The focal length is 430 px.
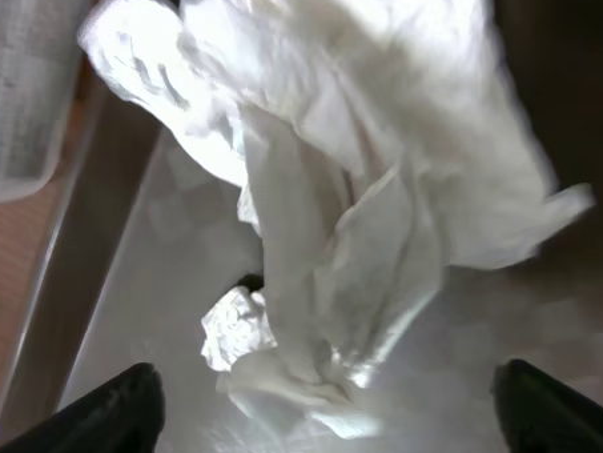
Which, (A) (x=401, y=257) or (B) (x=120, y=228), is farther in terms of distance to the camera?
(B) (x=120, y=228)

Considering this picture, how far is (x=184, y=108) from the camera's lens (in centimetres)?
10.5

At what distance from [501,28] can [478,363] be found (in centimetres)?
9.4

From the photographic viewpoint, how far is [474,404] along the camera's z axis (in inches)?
5.09

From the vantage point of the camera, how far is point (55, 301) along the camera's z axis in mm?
151

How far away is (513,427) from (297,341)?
44 mm

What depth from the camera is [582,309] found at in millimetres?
118

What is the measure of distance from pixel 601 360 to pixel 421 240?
0.081 m

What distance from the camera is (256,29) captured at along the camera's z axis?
73mm

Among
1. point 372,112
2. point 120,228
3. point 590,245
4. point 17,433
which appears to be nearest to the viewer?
point 372,112

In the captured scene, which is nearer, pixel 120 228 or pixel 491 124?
pixel 491 124

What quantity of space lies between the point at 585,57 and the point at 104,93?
13.3 cm

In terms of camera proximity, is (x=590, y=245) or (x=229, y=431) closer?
(x=590, y=245)

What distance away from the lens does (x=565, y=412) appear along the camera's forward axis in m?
0.065

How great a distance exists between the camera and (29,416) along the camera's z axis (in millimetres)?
164

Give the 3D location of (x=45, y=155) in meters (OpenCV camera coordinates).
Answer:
(-0.076, -0.021, 0.133)

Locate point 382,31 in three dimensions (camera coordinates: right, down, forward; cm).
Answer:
(1.7, -4.0, 8.7)

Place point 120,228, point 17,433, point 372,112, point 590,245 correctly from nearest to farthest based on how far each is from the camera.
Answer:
point 372,112 < point 590,245 < point 120,228 < point 17,433

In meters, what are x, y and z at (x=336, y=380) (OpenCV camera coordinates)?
(0.007, 0.032, 0.090)

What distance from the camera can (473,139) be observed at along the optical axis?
0.090m

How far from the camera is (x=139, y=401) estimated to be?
0.088m

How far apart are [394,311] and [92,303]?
0.107 metres

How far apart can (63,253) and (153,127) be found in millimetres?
55
